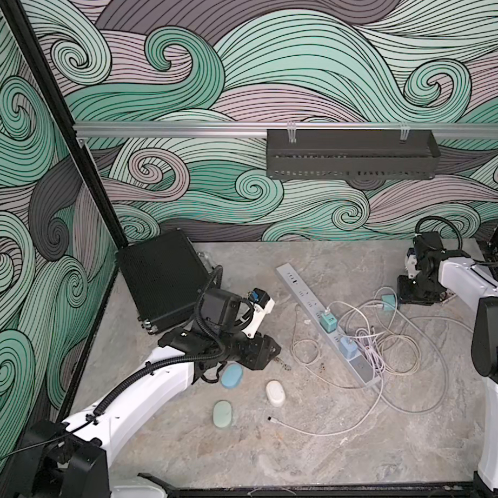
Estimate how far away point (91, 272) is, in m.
1.10
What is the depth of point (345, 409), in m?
0.90
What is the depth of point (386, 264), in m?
1.18
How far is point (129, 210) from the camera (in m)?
1.18
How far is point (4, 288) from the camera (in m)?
0.77
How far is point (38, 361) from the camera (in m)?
0.87
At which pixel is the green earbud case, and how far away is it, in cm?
(223, 411), 87.5 cm
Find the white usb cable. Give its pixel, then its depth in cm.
(343, 386), 93.3 cm
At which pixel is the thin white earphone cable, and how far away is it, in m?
(291, 342), 1.007 m
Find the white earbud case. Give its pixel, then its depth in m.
(276, 392), 0.902 m
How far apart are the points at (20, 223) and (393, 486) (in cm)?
94.5
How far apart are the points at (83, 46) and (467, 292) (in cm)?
93.0
